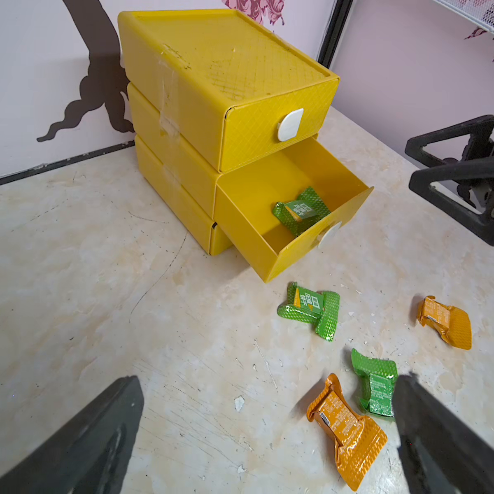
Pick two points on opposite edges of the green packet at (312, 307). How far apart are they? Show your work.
Physical size ~ 7.5 cm
Edges: (287, 295), (337, 319)
Size in pixels = sqrt((337 - 287)**2 + (319 - 295)**2) = 55 px
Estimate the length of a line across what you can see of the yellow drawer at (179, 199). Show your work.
Physical size ~ 20.9 cm
Edges: (135, 145), (222, 251)
Size in pixels = sqrt((222 - 135)**2 + (251 - 145)**2) = 137 px
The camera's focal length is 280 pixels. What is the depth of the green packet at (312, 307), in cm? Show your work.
Distance = focal length * physical size / size in pixels = 280 * 7.5 / 55 = 38.2 cm
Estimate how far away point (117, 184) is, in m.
0.46
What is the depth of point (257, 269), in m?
0.31
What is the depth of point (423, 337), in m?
0.41
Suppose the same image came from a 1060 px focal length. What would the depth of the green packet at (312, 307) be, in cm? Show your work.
Distance = focal length * physical size / size in pixels = 1060 * 7.5 / 55 = 144.5 cm
